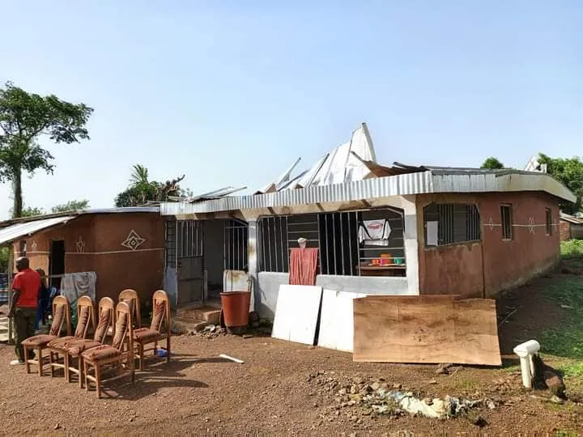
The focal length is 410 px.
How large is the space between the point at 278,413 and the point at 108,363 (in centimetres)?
244

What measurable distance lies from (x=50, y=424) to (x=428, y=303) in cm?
505

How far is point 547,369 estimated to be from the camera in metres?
5.09

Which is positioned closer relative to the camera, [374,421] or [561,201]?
[374,421]

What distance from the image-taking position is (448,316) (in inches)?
238

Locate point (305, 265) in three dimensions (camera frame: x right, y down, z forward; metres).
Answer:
(0.28, 0.92, 8.19)

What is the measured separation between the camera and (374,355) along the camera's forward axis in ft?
20.4

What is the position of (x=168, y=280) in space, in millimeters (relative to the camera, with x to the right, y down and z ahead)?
(-3126, 1568, 10461)

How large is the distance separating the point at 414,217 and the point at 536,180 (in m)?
5.37

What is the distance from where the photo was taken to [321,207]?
25.6 ft

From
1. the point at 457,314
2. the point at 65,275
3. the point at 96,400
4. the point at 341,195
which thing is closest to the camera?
the point at 96,400

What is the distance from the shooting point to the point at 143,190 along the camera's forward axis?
1256 inches

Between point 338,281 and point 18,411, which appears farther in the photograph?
point 338,281

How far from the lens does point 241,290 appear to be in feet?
29.9

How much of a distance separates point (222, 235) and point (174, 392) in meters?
7.58

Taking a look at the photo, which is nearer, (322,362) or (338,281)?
(322,362)

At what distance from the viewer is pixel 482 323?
587 centimetres

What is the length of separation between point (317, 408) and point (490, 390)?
2.06 metres

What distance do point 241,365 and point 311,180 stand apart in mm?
4494

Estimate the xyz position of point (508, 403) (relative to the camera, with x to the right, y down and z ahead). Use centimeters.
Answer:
(237, 202, 452)

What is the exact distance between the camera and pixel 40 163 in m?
21.2

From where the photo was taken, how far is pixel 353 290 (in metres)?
7.38

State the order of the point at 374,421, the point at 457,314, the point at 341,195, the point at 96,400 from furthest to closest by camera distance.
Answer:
1. the point at 341,195
2. the point at 457,314
3. the point at 96,400
4. the point at 374,421
